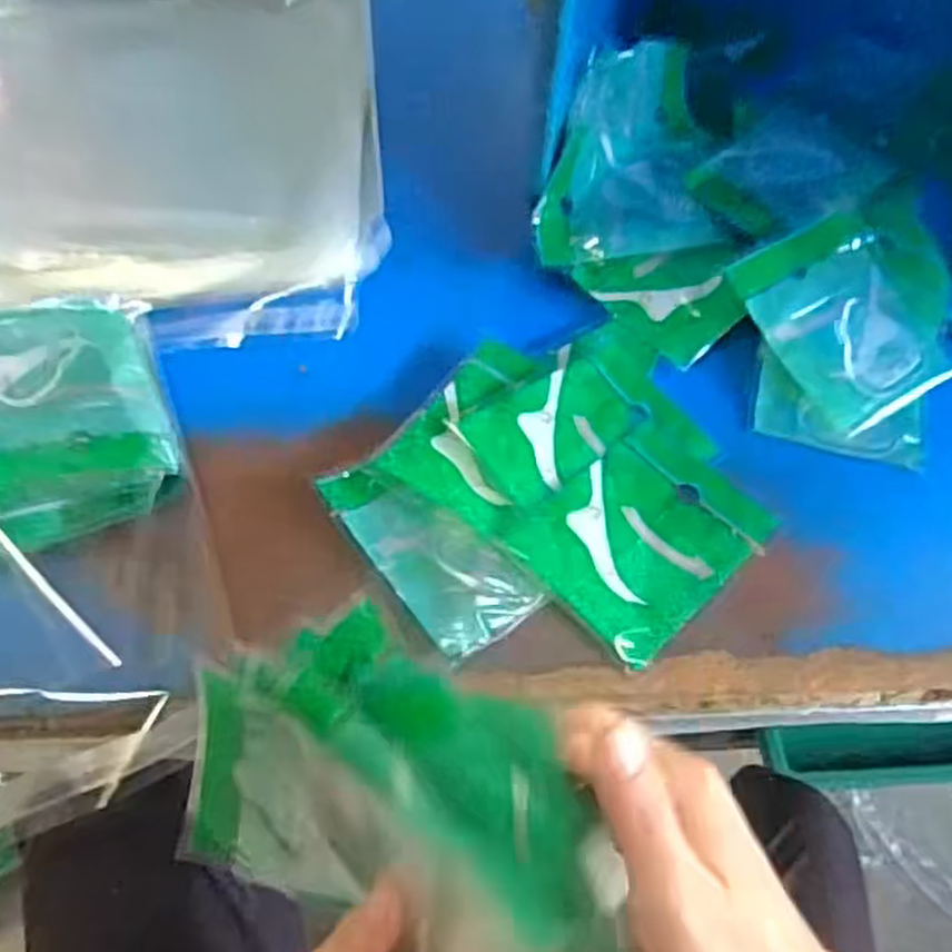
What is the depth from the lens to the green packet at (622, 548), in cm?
48.8
